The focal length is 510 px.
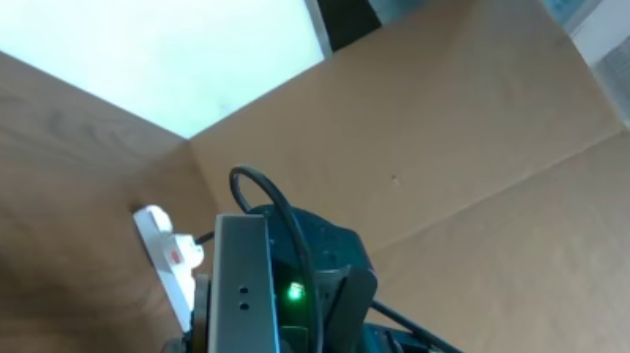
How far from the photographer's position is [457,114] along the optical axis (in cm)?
106.8

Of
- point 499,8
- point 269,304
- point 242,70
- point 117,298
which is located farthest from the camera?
point 499,8

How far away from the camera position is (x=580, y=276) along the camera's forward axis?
100.5 centimetres

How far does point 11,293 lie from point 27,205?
11.4 centimetres

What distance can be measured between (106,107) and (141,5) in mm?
232

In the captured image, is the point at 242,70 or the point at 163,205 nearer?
the point at 163,205

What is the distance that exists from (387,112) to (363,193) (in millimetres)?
173

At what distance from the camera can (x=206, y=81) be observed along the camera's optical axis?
3.122 feet

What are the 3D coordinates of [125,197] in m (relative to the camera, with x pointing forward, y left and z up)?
(0.721, 0.277, -0.031)

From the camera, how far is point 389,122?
42.89 inches

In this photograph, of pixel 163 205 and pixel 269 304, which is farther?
pixel 163 205

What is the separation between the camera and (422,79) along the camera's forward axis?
1085 millimetres

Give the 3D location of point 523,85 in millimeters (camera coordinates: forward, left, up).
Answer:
(1049, -394, 174)

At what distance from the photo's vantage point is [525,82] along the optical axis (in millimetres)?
1049

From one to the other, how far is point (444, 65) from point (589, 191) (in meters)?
0.357

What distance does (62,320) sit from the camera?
0.452 metres

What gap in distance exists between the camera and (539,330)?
3.290 feet

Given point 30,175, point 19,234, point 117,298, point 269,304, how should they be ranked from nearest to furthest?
point 269,304 < point 19,234 < point 30,175 < point 117,298

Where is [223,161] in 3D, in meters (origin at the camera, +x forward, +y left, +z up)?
(1.143, 0.209, 0.034)

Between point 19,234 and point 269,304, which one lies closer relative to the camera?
point 269,304

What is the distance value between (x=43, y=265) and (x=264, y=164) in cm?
68.8

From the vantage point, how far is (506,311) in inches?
40.10

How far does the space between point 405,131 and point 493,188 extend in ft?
0.660
